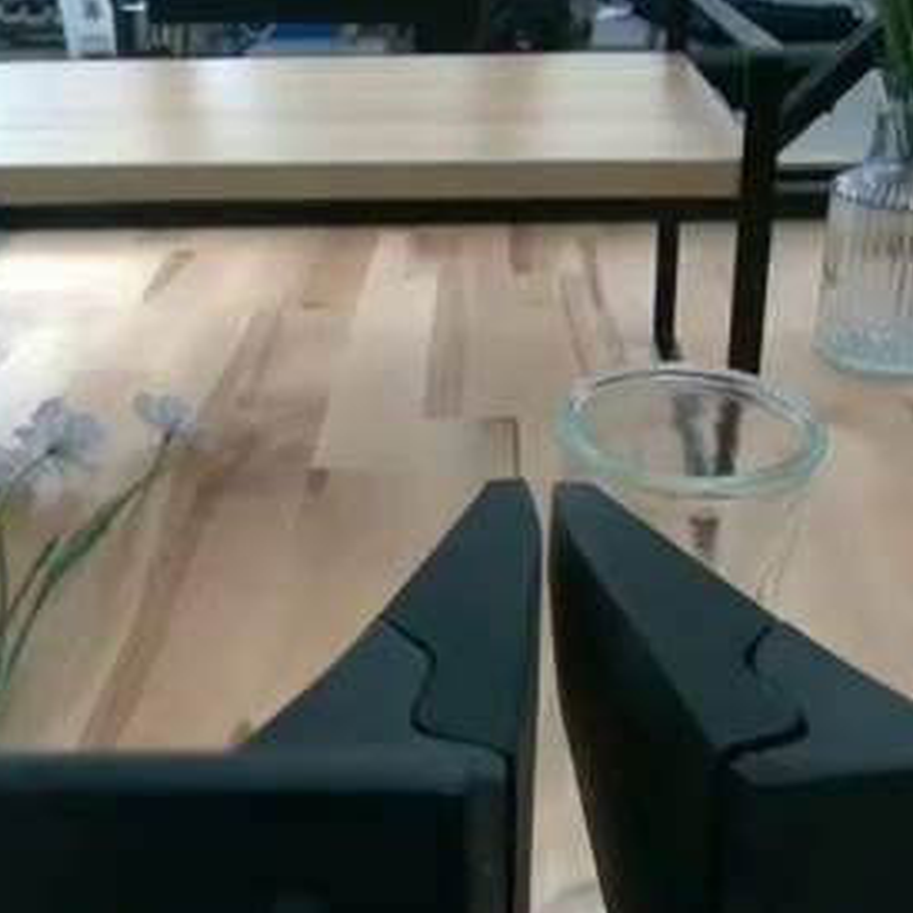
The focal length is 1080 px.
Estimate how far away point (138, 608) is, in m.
0.40
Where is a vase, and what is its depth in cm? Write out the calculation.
Position in the image: (891, 198)
Edge pixels: (876, 370), (908, 109)
Apparent size = √((908 - 876)² + (370 - 109)²) = 263 px
Real size ≈ 12.7 cm
Depth = focal length · real size / apparent size = 1080 · 12.7 / 263 = 52.2 cm
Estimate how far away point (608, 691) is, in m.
0.08
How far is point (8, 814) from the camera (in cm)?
3.5
